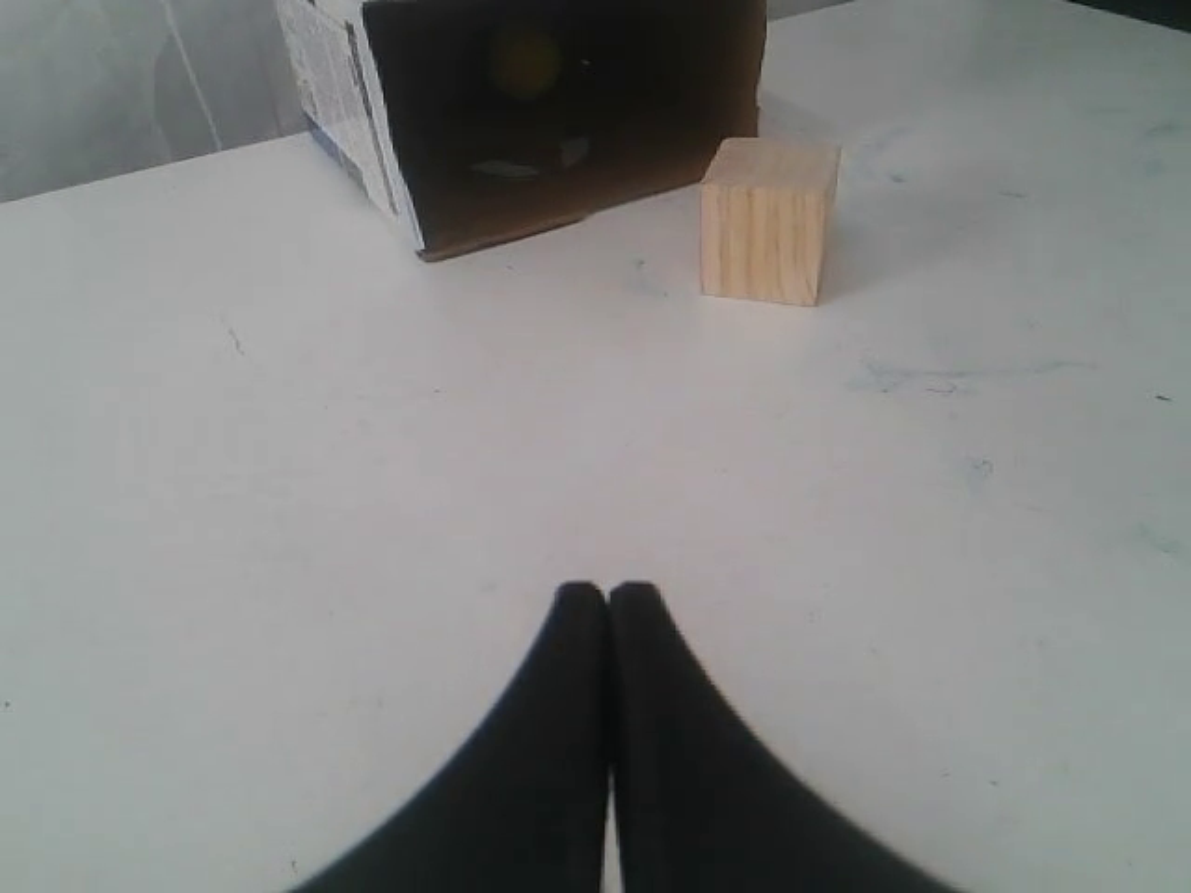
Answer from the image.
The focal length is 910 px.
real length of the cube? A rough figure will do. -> 8 cm.
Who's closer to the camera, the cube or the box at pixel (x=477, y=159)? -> The cube.
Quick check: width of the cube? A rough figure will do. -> 6 cm.
